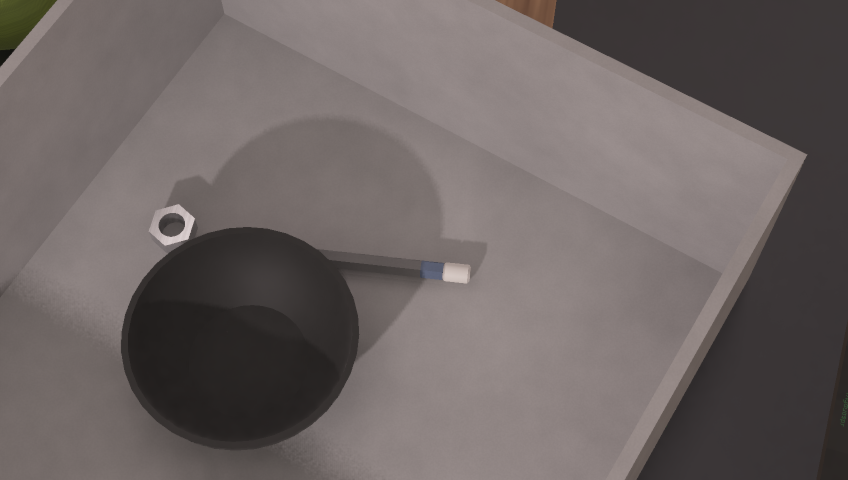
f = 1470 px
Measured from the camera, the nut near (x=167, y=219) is 69.8 centimeters away.
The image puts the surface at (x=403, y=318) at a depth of 68.1 centimeters.
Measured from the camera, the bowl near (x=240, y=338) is 67.3 centimeters away.
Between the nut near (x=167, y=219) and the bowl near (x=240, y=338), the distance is 7.1 centimeters.
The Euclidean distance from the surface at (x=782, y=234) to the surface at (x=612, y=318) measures 9.5 centimeters.
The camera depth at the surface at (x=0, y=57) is 74.8 centimeters.
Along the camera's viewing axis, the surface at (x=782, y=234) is 70.3 centimeters out.
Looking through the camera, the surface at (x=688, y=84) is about 73.9 centimeters away.
